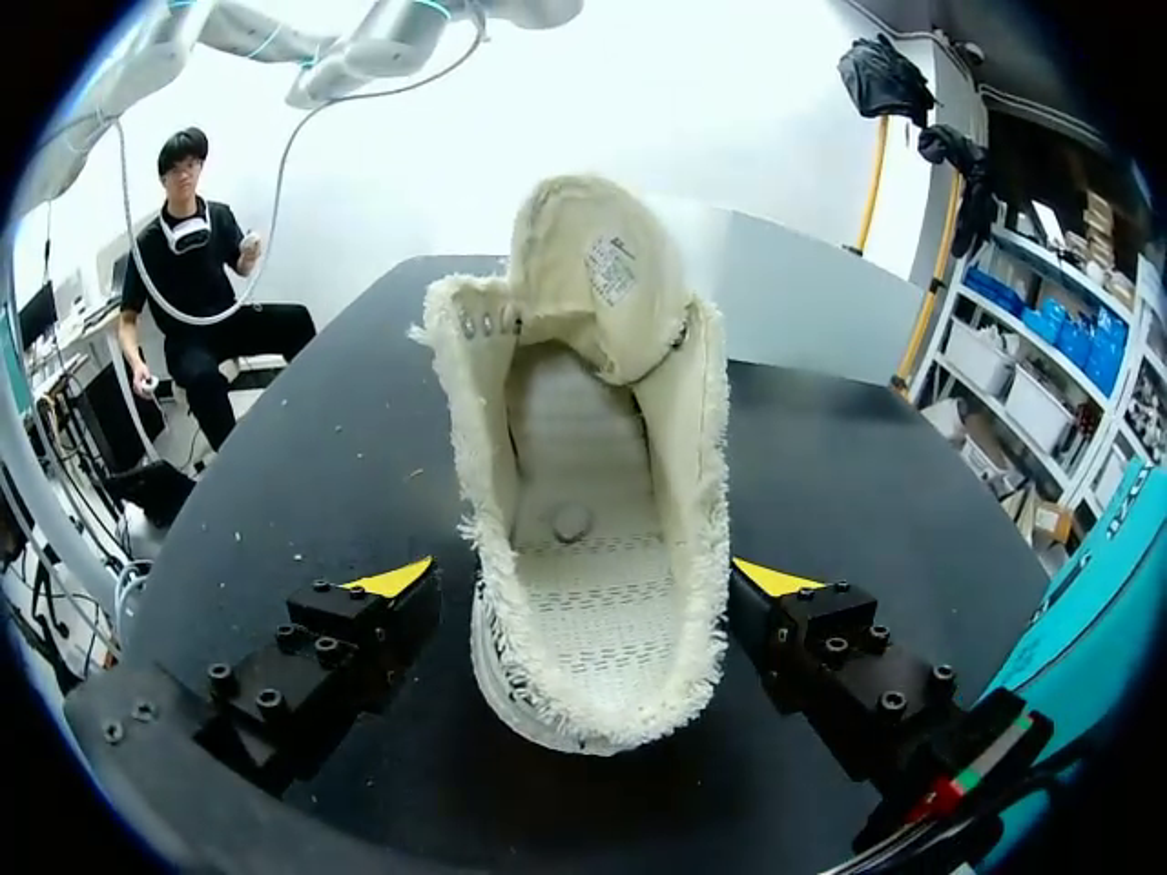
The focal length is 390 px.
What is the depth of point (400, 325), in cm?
33.2
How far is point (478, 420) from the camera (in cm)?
10.7
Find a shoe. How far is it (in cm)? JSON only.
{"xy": [584, 549], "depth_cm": 14.7}
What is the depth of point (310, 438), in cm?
18.8
